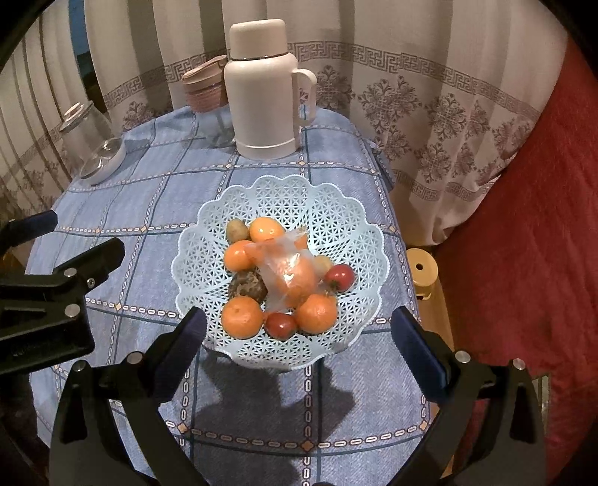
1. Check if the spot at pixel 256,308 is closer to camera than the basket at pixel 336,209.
Yes
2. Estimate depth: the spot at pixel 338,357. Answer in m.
0.210
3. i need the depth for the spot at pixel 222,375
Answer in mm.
198
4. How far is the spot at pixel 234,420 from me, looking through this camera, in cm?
17.2
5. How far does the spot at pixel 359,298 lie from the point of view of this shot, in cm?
21.6
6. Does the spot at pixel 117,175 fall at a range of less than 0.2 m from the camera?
No
